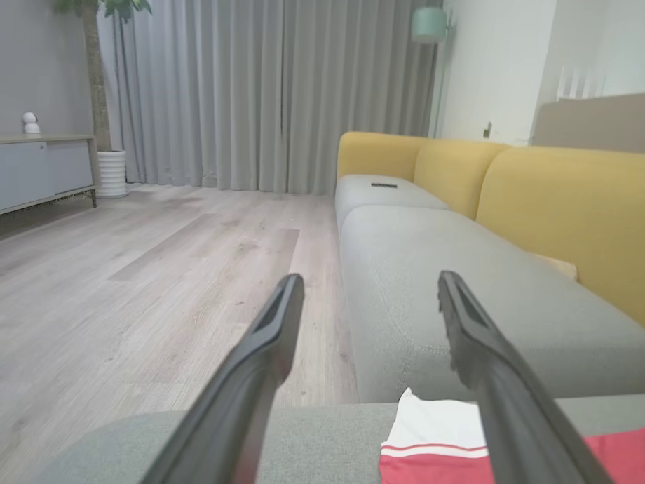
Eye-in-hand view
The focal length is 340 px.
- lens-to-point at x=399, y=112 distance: 11.3 ft
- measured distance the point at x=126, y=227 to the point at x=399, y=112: 8.6 ft
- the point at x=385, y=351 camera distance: 2.0 ft
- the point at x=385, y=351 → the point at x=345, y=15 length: 11.4 ft
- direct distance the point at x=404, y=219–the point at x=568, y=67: 4.0 ft
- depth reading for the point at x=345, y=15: 10.5 ft
